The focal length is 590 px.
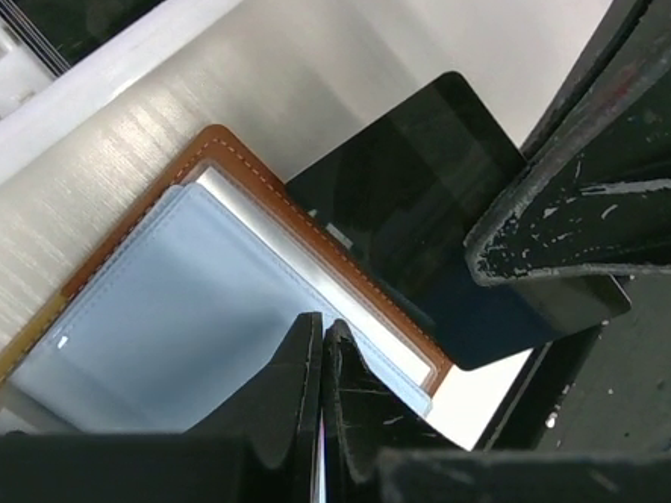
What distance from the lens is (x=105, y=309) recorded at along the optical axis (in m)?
0.133

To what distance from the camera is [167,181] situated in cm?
14.9

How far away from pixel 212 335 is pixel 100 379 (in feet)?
0.091

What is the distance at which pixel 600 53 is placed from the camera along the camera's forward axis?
0.403 ft

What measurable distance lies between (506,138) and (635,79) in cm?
3.1

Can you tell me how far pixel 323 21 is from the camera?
17.4cm

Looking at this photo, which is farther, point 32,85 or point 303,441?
point 32,85

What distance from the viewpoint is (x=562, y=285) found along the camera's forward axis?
0.156 meters

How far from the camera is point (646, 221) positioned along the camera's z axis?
13.3 cm

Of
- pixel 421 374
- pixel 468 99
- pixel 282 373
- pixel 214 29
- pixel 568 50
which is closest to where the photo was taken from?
pixel 282 373

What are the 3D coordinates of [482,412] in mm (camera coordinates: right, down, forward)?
(50, 55, 203)

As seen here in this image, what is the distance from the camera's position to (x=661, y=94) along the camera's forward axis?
0.114m

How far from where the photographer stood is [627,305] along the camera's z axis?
15.9 cm

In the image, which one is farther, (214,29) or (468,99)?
(214,29)

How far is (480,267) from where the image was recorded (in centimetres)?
15.1

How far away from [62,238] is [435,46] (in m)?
0.129

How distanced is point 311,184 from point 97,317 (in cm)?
6.0

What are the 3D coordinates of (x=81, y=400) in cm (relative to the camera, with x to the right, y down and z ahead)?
(-5.7, 3.4, 13.0)

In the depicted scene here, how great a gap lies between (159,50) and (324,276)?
75mm

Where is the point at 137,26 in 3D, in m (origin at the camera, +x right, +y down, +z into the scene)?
(-0.037, -0.042, 0.109)

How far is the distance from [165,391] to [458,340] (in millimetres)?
84

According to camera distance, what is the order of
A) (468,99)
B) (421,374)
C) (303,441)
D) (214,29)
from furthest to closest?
1. (421,374)
2. (214,29)
3. (468,99)
4. (303,441)

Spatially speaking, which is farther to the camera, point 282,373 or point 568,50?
point 568,50
